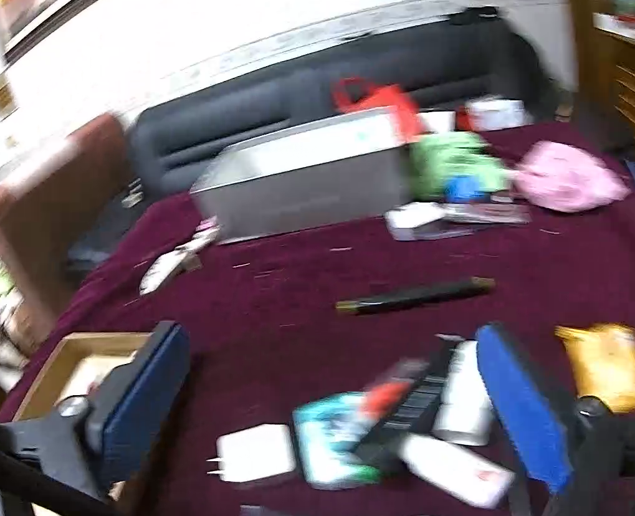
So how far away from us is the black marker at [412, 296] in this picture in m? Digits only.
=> 0.369
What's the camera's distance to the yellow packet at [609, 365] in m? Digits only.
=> 0.220
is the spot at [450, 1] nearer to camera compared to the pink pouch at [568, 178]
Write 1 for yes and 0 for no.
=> 0
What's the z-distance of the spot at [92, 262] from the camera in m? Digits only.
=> 1.280
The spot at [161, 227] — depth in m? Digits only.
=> 0.688
